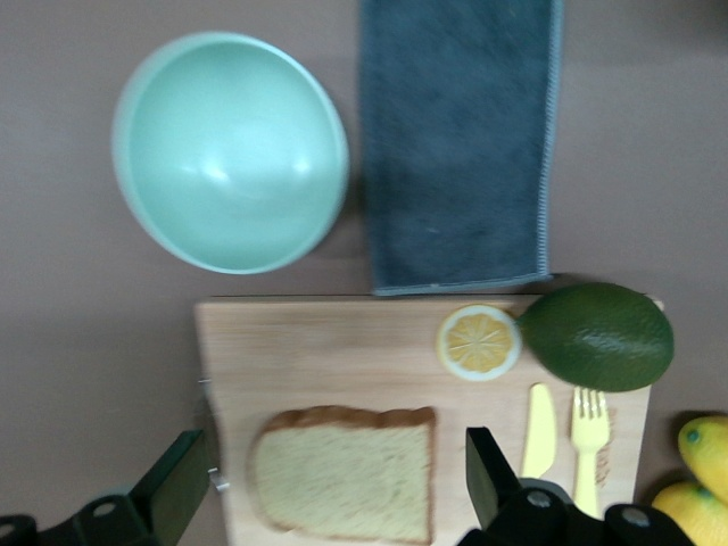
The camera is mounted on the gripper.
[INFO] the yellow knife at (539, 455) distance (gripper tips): 236 mm
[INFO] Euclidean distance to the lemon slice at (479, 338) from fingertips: 173 mm
